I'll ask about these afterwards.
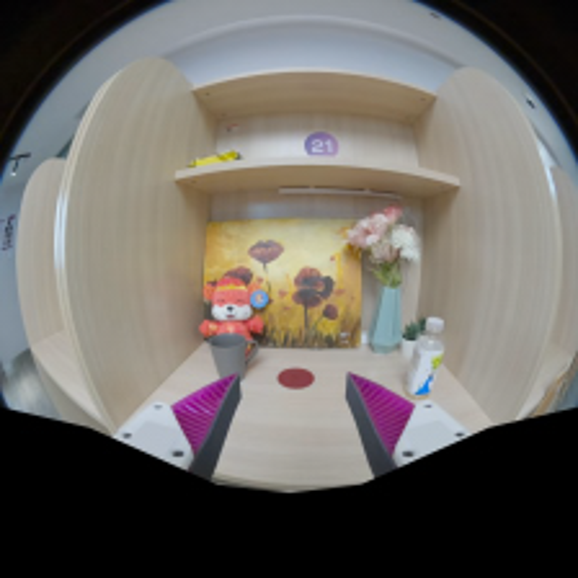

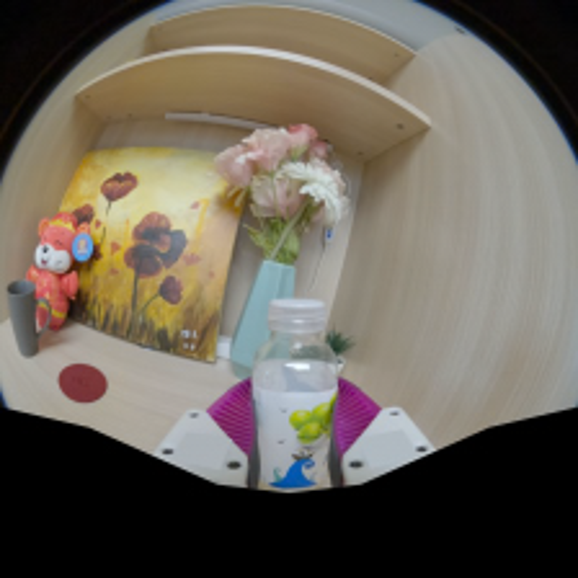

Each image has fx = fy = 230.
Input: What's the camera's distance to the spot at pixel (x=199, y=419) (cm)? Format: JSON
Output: {"value_cm": 8.9}
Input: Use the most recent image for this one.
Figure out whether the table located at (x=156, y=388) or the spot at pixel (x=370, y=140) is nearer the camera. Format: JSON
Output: {"value": "table located at (x=156, y=388)"}
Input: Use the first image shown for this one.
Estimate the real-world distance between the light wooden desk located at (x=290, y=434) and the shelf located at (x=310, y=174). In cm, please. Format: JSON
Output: {"value_cm": 58.3}
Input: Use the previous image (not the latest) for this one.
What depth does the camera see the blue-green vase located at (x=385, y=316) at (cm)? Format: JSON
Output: {"value_cm": 59.4}
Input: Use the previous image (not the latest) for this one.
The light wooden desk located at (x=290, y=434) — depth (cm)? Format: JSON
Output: {"value_cm": 33.8}
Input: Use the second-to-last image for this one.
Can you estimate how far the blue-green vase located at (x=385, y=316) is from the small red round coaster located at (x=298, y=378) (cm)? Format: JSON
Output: {"value_cm": 29.6}
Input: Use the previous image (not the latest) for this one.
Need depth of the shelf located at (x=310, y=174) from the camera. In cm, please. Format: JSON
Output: {"value_cm": 52.3}
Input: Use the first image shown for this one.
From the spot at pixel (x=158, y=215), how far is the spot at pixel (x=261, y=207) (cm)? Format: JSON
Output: {"value_cm": 36.2}
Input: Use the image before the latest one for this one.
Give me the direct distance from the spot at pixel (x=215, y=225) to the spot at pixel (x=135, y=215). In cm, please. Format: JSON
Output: {"value_cm": 35.6}
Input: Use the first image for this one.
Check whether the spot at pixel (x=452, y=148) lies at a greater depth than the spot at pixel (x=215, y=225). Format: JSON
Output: {"value": false}
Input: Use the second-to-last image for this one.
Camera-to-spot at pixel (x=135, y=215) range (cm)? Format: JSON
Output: {"value_cm": 36.3}
